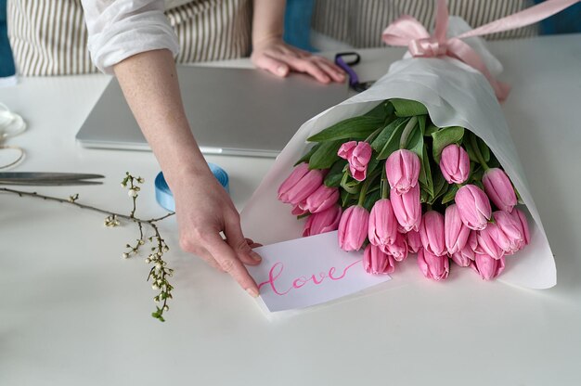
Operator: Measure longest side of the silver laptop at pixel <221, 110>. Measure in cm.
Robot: around 34.4 centimeters
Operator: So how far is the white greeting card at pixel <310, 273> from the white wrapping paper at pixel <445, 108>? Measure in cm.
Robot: around 22.4 centimeters
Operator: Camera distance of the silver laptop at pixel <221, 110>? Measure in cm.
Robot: around 139.7 centimeters
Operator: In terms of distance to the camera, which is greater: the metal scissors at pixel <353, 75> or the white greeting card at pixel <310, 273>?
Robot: the metal scissors
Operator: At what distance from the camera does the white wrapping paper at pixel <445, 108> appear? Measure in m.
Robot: around 1.135 meters
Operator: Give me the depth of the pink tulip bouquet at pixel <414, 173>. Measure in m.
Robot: around 1.073 meters
